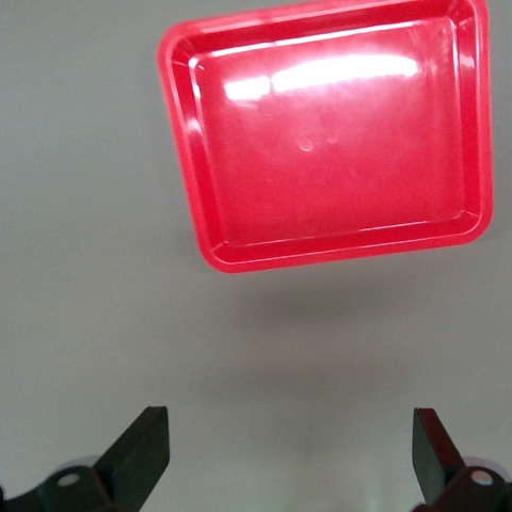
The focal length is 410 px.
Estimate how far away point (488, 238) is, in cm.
49.2
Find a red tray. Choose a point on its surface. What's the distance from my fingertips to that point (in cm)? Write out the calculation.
Where the fingertips would meet: at (292, 416), depth: about 16.4 cm
Red tray: at (332, 117), depth: about 45.2 cm
Forward = object depth - fingertip depth = 45.2 - 16.4 = 28.8 cm
Right of the fingertips: about 2.6 cm
Down from the fingertips: about -21.9 cm
Total distance = sqrt(forward^2 + right^2 + down^2) = sqrt(28.8^2 + 2.6^2 + (-21.9)^2) = 36.3 cm
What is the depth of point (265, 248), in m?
0.488
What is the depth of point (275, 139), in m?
0.458
